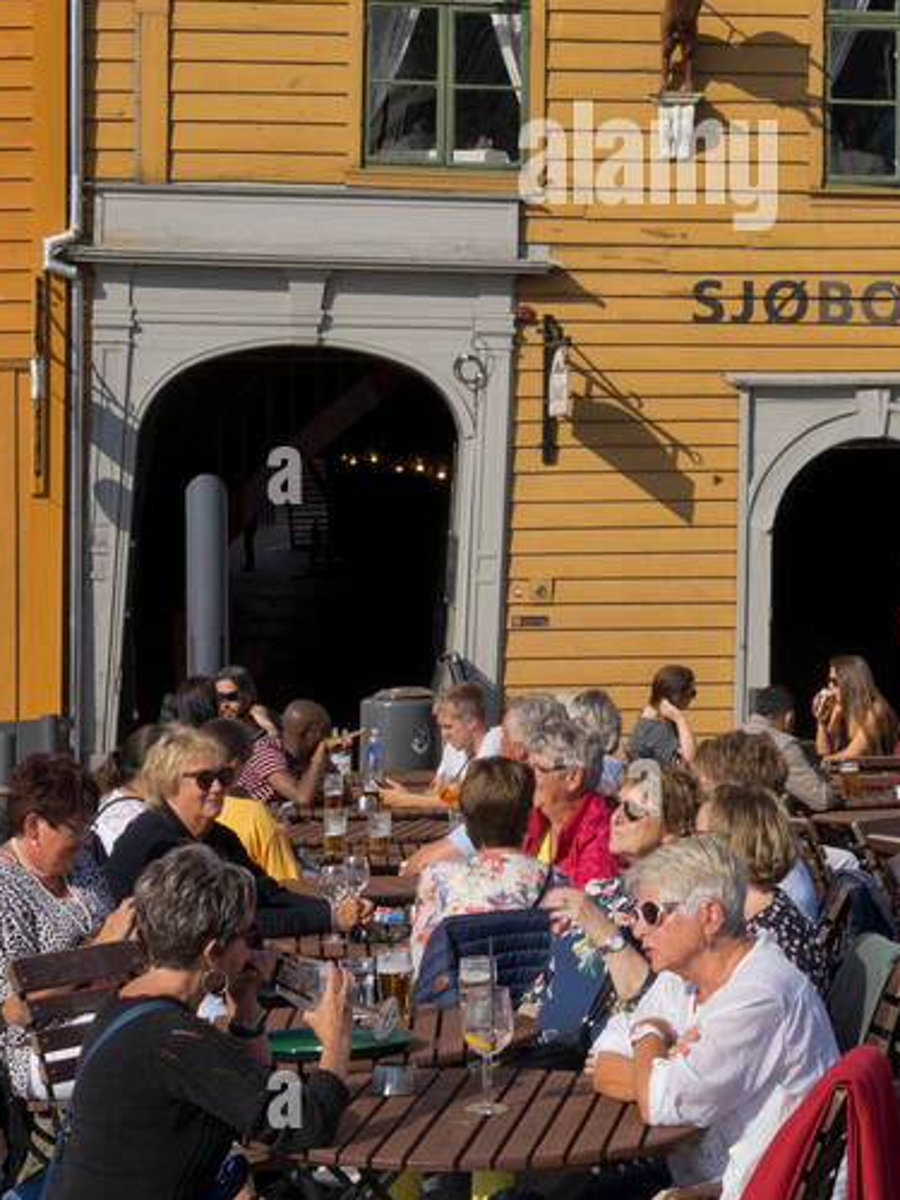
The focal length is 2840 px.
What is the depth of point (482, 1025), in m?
7.40
